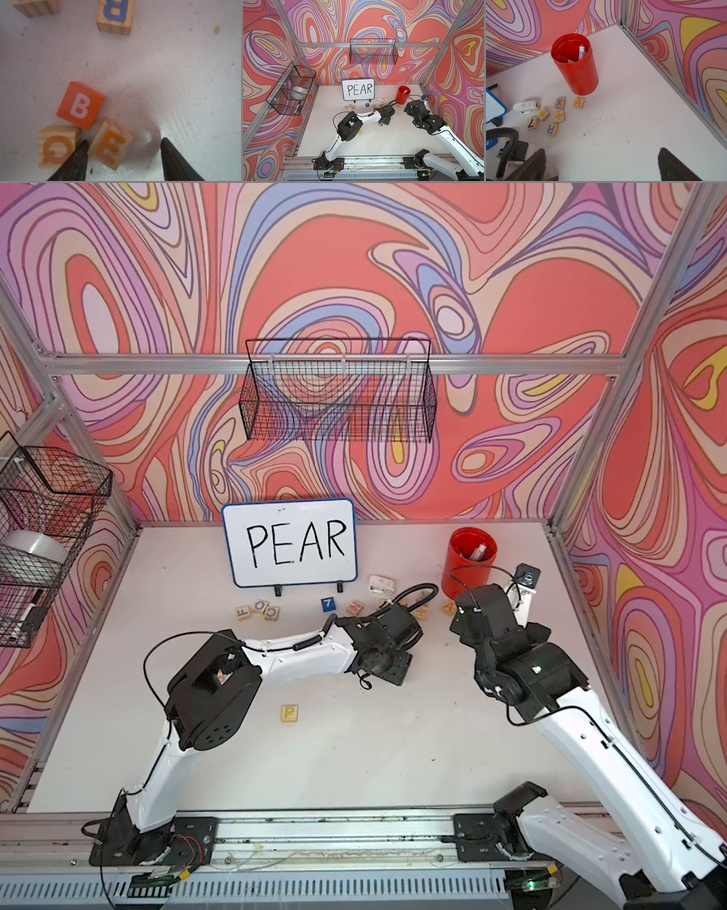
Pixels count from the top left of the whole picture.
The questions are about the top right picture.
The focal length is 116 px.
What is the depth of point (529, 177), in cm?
7.5
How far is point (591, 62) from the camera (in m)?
0.319
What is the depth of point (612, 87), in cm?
41.5
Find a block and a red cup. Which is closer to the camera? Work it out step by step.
Block: at (579, 102), depth ~ 38.3 cm
Red cup: at (575, 65), depth ~ 28.8 cm
Comparison: 28.8 < 38.3
Answer: red cup
